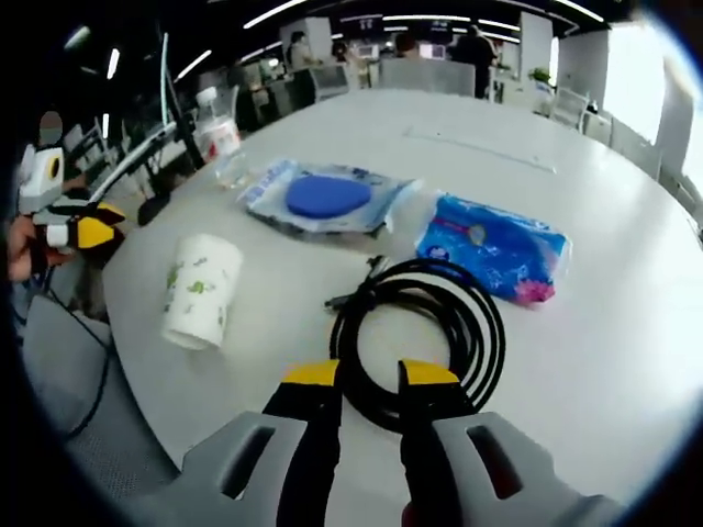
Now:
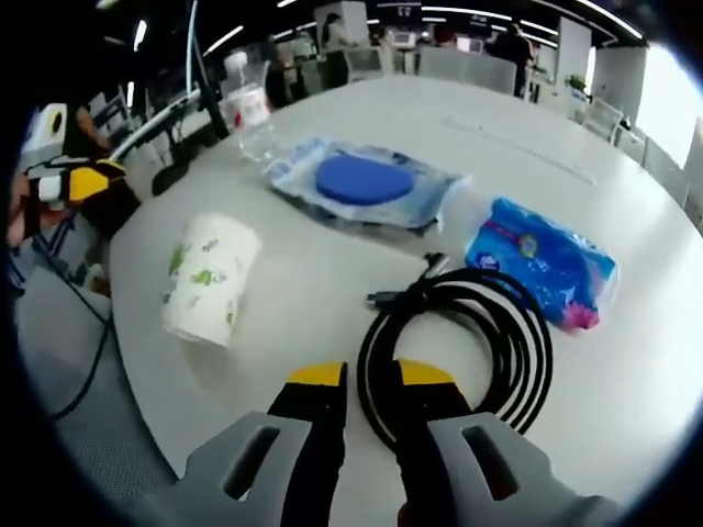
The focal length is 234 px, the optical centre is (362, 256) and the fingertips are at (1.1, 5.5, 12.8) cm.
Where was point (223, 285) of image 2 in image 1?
[213, 294]
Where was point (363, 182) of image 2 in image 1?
[326, 198]
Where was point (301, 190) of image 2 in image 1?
[273, 210]
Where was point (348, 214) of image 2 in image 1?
[314, 227]
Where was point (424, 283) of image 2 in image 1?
[371, 282]
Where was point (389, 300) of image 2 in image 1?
[345, 301]
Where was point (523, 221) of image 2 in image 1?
[467, 213]
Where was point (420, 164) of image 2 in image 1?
[376, 176]
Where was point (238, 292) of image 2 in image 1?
[226, 299]
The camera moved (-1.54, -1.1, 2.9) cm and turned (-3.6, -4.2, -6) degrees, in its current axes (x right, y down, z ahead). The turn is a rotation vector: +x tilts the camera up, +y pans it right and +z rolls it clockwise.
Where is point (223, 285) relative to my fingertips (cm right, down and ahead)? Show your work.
Match in image 1: (213, 294)
Lens distortion: significant, but it mostly cancels in the depth
With the camera's turn undone = (213, 294) rotated by (3.6, 4.2, 6) degrees = (235, 264)
Disparity in y = 264 - 285 = -21 px
Pixels from centre = 264 - 256 = 8 px
Depth = (focal length * move down - pixels from centre * move ahead) / disparity = (234 * (-1.1) - 8 * 2.9) / (-21) = (-257.4 - 23.2) / (-21) = -280.6 / (-21) = 13.4 cm
Right of the camera: about -9.3 cm
Down from the camera: about 1.9 cm
Offset = (right, down, depth) - fingertips = (-9.3, 1.9, 13.4) - (1.1, 5.5, 12.8) = (-10.4, -3.6, 0.6) cm
Between the fingers? no
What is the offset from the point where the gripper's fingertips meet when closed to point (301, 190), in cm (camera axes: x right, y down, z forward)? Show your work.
Match in image 1: (273, 210)
Lens distortion: small
With the camera's turn undone = (273, 210) rotated by (3.6, 4.2, 6) degrees = (297, 188)
Disparity in x = 297 - 301 = -4 px, too small to triangulate
Estimated depth: about 23.1 cm
Right of the camera: about -6.4 cm
Down from the camera: about -6.9 cm
Offset = (right, down, depth) - fingertips = (-6.4, -6.9, 23.1) - (1.1, 5.5, 12.8) = (-7.5, -12.4, 10.3) cm
Between the fingers? no
